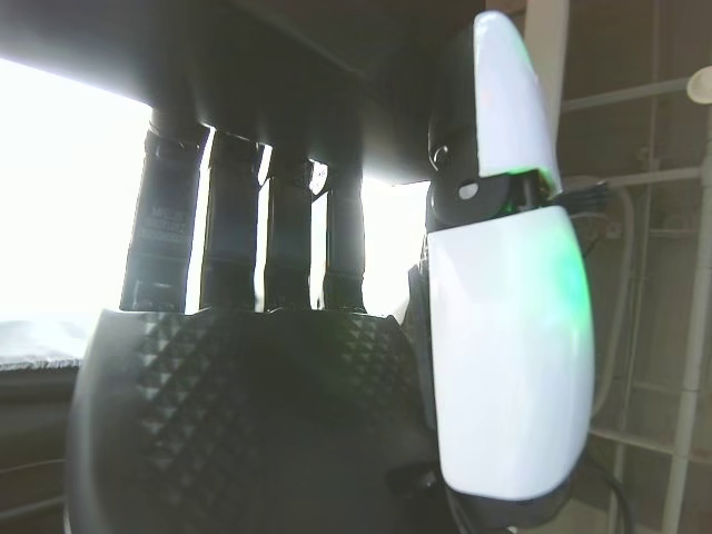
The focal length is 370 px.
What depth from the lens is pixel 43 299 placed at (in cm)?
33.4

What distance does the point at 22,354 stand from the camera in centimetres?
32.5

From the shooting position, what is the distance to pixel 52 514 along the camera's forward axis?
44.4cm

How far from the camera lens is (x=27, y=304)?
0.33 m

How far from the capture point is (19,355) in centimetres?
32.3

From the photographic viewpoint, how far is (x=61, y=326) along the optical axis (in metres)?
0.35

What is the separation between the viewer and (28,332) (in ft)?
1.08
